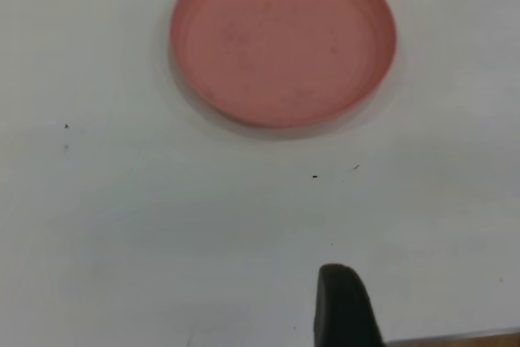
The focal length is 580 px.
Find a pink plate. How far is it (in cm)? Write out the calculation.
Position in the image: (284, 33)
Opposite edges: (170, 37), (395, 37)
Apparent span = 395 − 170 = 225 px
Real span ≈ 19.4 cm
Distance = focal length × real span / apparent span = 580 × 19.4 / 225 = 50.0 cm
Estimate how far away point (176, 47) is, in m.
0.499
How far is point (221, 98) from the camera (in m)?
0.488
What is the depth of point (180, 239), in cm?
44.3
